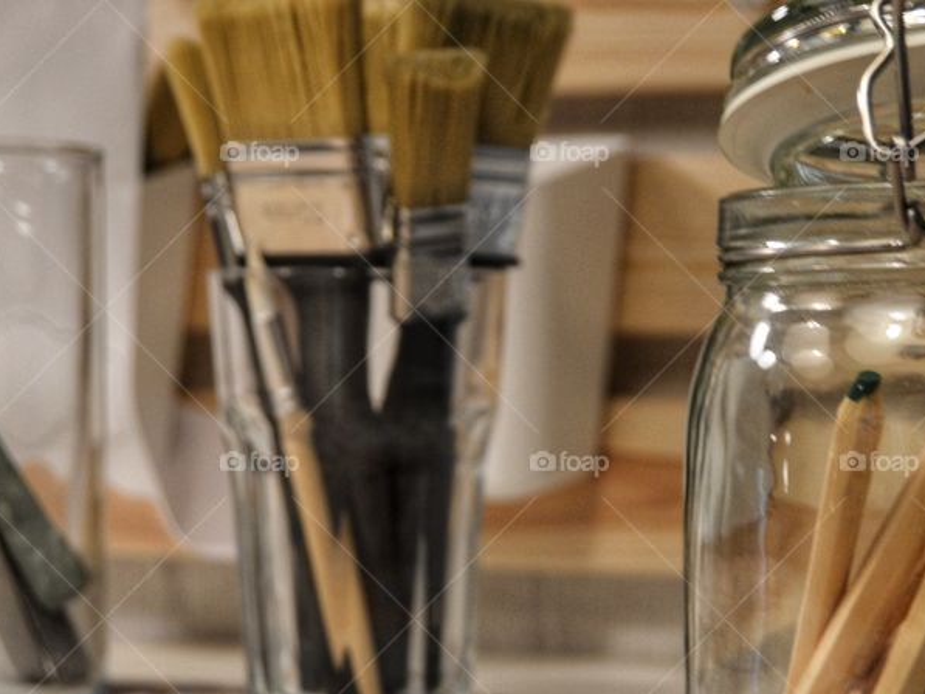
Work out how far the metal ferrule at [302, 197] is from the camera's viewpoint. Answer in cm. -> Approx. 65.9 cm
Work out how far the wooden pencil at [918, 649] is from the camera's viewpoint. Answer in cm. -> Approx. 50.4 cm
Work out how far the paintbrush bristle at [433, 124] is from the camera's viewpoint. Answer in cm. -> Approx. 65.0 cm
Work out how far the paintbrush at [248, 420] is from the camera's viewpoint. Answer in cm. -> Approx. 68.1 cm
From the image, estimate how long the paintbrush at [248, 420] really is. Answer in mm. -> Approx. 161 mm
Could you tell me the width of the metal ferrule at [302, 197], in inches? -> Approx. 1.4 in
